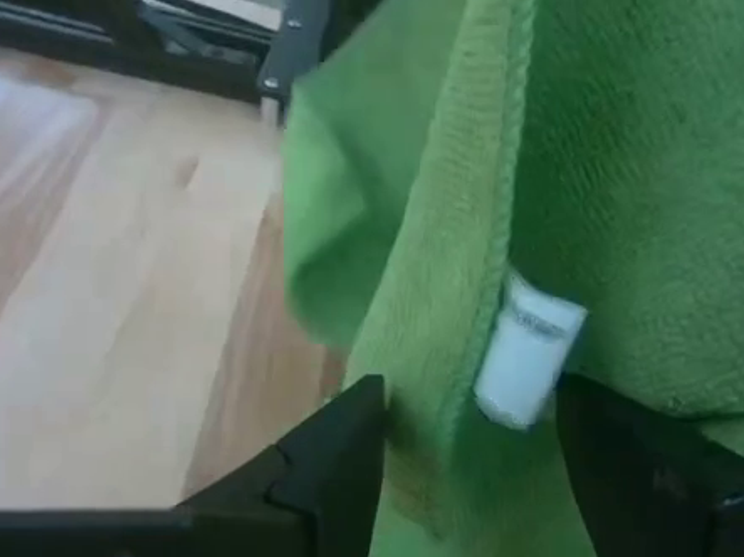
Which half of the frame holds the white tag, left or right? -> right
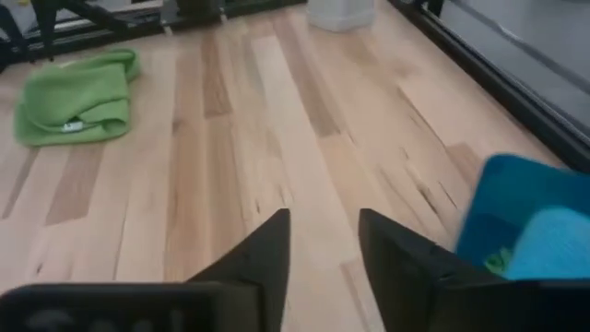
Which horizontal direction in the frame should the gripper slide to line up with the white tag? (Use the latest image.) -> left
